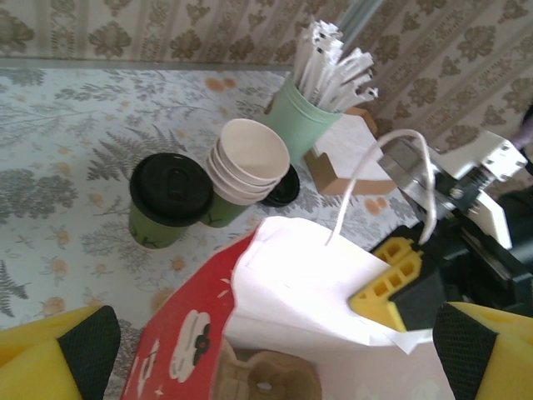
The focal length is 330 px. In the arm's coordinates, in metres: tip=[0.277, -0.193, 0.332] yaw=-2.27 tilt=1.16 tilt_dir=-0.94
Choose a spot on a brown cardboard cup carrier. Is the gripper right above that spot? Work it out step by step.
Brown cardboard cup carrier: at (265, 382)
Where the gripper would land: below the image
Error right in the image: about 0.148 m
Error up in the image: about 0.029 m
Image right, in the arm's axes = (cos(yaw), sin(yaw)) = (cos(-2.27), sin(-2.27)) = (-0.644, -0.765)
Image up, in the arm's axes = (-sin(yaw), cos(yaw)) = (0.765, -0.644)
Move = error right * image right + error up * image up = 0.148 * (-0.644, -0.765) + 0.029 * (0.765, -0.644) = (-0.073, -0.132) m
New position = tip + move = (0.277, -0.193) + (-0.073, -0.132) = (0.204, -0.325) m
Distance to move = sqrt((-0.073)^2 + (-0.132)^2) = 0.151 m
Lined up (within 0.02 m)? 0.151 >= 0.02, so no
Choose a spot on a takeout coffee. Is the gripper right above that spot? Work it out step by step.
Takeout coffee: at (171, 200)
Where the gripper would land: below the image
Error right in the image: about -0.013 m
Error up in the image: about 0.164 m
Image right, in the arm's axes = (cos(yaw), sin(yaw)) = (cos(-2.27), sin(-2.27)) = (-0.644, -0.765)
Image up, in the arm's axes = (-sin(yaw), cos(yaw)) = (0.765, -0.644)
Move = error right * image right + error up * image up = -0.013 * (-0.644, -0.765) + 0.164 * (0.765, -0.644) = (0.134, -0.096) m
New position = tip + move = (0.277, -0.193) + (0.134, -0.096) = (0.411, -0.289) m
Distance to move = sqrt(0.134^2 + (-0.096)^2) = 0.165 m
Lined up (within 0.02 m)? 0.165 >= 0.02, so no
